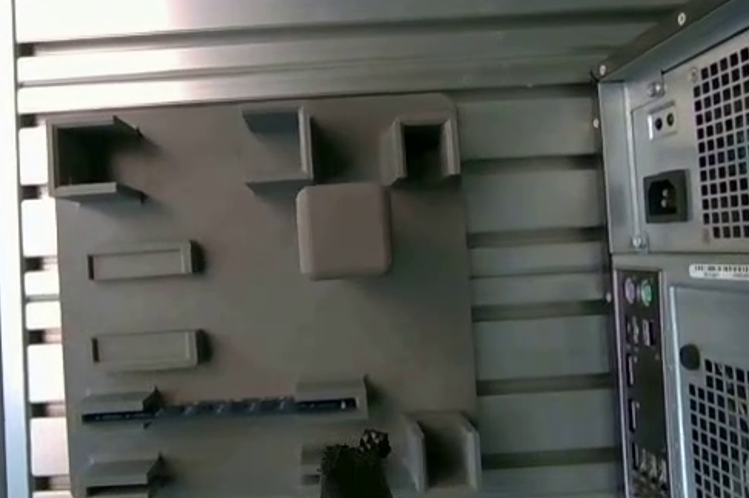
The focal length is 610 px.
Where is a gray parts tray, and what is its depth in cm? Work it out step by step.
Pixel: (265, 305)
Endpoints: (63, 313), (469, 290)
Apparent size = √((469 − 63)² + (313 − 290)²) = 407 px
Actual size ≈ 21.5 cm
Depth = focal length × actual size ÷ apparent size = 610 × 21.5 ÷ 407 = 32.2 cm
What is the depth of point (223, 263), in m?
0.322
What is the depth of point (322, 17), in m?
0.333
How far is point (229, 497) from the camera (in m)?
0.319
